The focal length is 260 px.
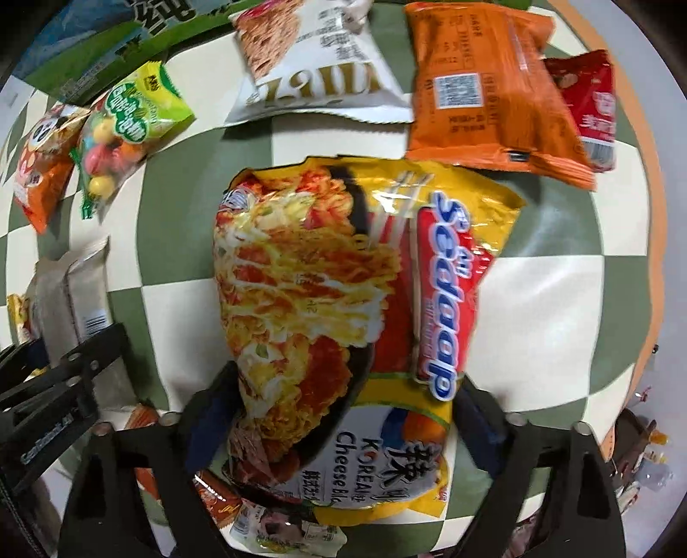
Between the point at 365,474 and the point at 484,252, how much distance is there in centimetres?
8.0

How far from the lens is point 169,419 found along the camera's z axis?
0.216ft

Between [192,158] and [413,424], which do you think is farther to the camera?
[192,158]

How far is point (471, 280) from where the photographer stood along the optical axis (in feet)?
0.232

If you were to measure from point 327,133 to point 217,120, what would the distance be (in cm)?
6.8

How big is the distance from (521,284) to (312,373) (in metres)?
0.103

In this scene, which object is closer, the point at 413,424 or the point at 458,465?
the point at 413,424

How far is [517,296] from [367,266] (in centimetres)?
8.6

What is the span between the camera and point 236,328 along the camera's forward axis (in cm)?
7.6

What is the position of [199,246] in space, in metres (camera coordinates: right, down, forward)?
(-0.072, -0.021, 0.125)

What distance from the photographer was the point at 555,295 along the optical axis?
3.95 inches

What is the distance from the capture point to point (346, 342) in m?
0.071

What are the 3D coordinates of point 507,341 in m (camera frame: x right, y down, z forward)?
(0.082, 0.026, 0.109)

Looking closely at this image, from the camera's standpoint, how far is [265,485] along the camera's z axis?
7.6 cm

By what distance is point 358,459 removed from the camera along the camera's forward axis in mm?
73

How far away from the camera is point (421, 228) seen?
0.221ft

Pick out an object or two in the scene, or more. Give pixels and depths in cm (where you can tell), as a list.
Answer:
- orange packet (490, 89)
- yellow Sedaap noodle packet (335, 309): 7.1 cm
- red packet (597, 107)
- white snack bag (313, 64)
